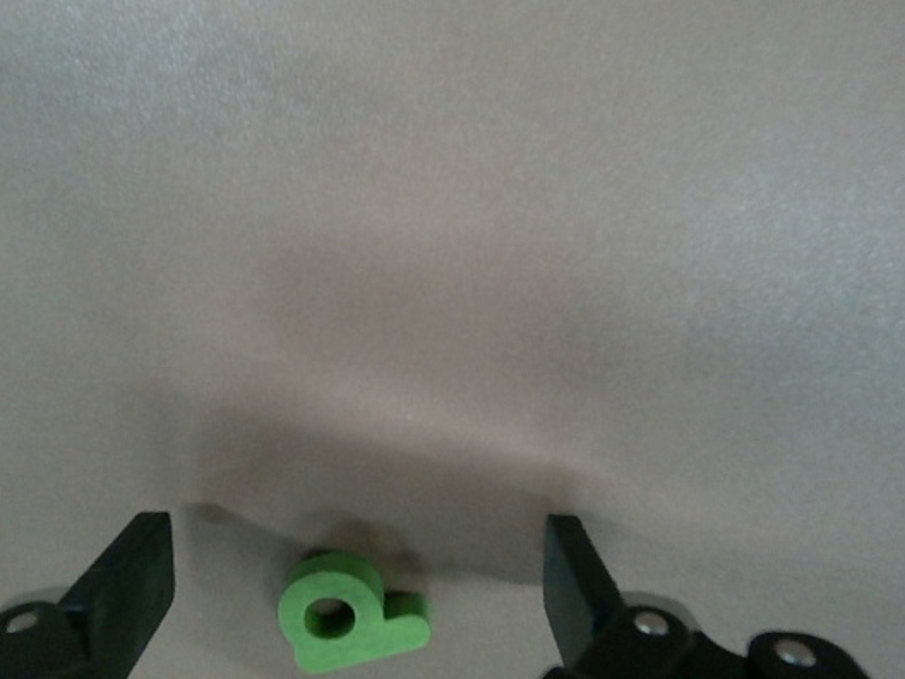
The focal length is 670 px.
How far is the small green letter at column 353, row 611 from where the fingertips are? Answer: Around 1.3 centimetres.
